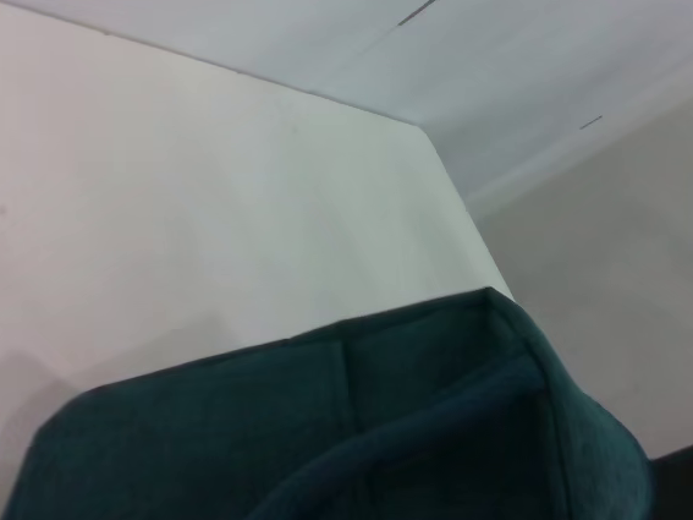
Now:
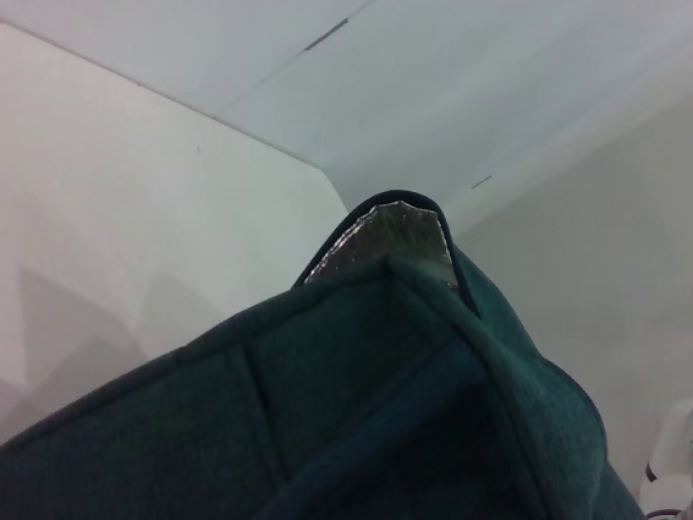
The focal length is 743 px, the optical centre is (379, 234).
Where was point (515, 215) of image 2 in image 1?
[628, 150]
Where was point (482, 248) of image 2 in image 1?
[591, 184]
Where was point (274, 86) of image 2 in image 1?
[368, 59]
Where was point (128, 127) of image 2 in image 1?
[228, 120]
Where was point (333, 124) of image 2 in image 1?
[429, 86]
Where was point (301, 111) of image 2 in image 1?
[396, 78]
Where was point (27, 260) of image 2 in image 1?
[135, 275]
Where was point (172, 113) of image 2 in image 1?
[270, 95]
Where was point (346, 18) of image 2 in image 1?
out of view
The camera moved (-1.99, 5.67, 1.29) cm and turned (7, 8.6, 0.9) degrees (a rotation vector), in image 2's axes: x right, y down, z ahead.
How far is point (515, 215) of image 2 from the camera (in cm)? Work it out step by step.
Same point in image 1: (628, 150)
Lens distortion: small
Without the rotation = (628, 150) rotated by (-7, -8.6, -0.9) degrees = (507, 240)
Shift in y = 240 - 215 = 25 px
Pixels from centre = 240 - 234 = 6 px
Depth = (focal length * move down - pixels from centre * move ahead) / shift = (743 * 5.67 - 6 * 1.29) / 25 = (4212.81 - 7.74) / 25 = 4205.07 / 25 = 168.2 cm
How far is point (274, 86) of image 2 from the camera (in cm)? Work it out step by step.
Same point in image 1: (368, 59)
Lens distortion: small
Without the rotation = (368, 59) rotated by (-7, -8.6, -0.9) degrees = (255, 152)
Shift in y = 152 - 86 = 66 px
Pixels from centre = 152 - 234 = -82 px
Depth = (focal length * move down - pixels from centre * move ahead) / shift = (743 * 5.67 - (-82) * 1.29) / 66 = (4212.81 - (-105.78)) / 66 = 4318.59 / 66 = 65.4 cm
